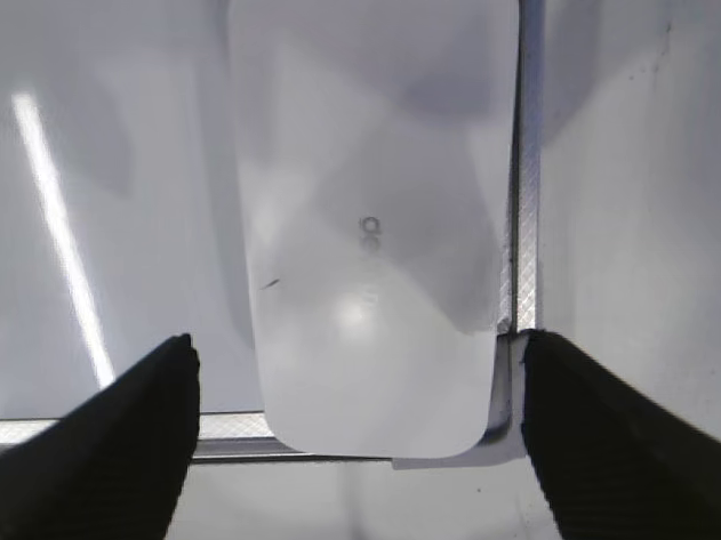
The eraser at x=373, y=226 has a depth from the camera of 13.7 cm.
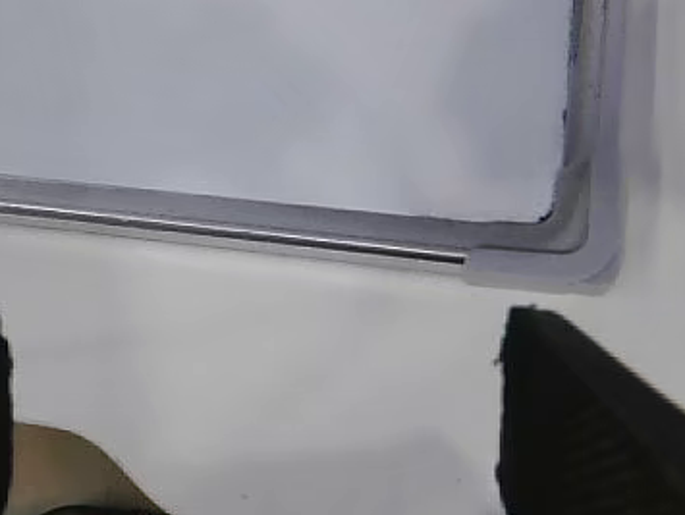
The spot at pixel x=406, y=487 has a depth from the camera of 32.6 cm.
